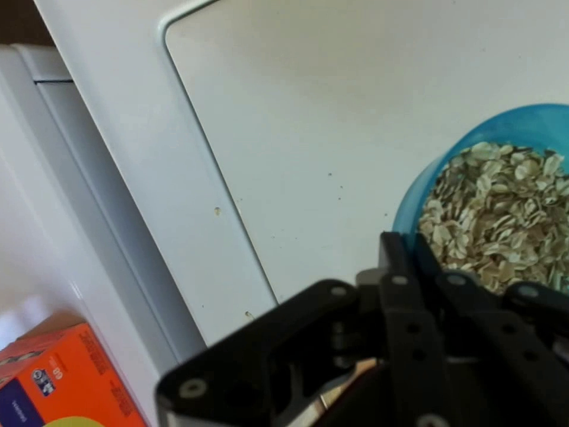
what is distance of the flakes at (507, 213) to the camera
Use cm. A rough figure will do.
Looks like 18 cm.
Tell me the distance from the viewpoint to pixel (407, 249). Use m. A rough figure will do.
Pixel (407, 249) sits about 0.15 m away.
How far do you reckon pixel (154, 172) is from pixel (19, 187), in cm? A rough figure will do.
That's roughly 14 cm.
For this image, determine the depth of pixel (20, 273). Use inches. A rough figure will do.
Maybe 18 in.
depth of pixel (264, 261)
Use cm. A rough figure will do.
I'd say 39 cm.
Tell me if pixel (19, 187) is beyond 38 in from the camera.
no
